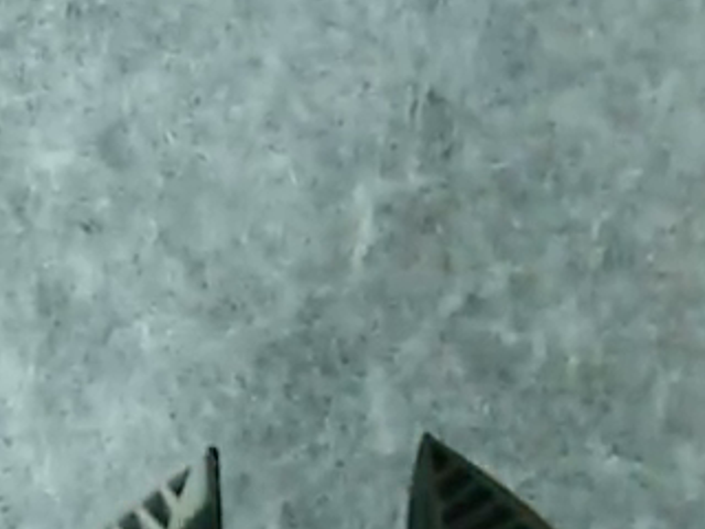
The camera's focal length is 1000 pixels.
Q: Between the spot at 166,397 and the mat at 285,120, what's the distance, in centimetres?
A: About 4.8 cm
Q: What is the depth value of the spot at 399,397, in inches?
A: About 6.1 in
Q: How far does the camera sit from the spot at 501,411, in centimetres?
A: About 15.5 cm
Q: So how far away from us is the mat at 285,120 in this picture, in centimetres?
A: About 16.1 cm
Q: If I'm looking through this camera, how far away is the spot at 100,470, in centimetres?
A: About 15.1 cm
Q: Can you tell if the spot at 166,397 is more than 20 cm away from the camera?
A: No
